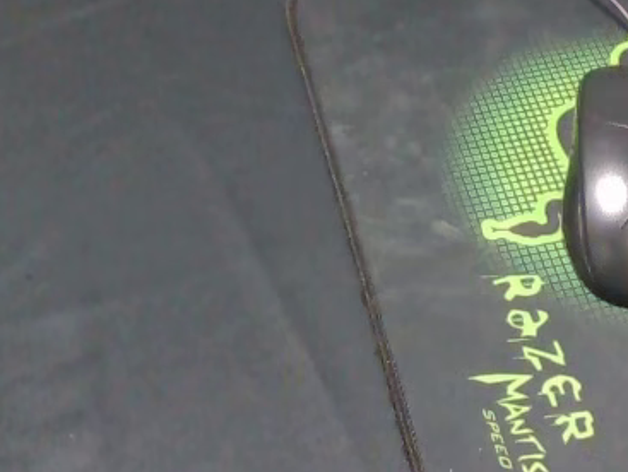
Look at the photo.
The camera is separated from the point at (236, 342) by 391 mm.
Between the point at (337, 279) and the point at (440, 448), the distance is 80 mm.
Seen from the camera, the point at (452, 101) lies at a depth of 457 mm.
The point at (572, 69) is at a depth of 466 mm.
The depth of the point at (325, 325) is 396 mm.
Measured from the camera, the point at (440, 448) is 367 mm away.
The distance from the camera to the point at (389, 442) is 369 mm.
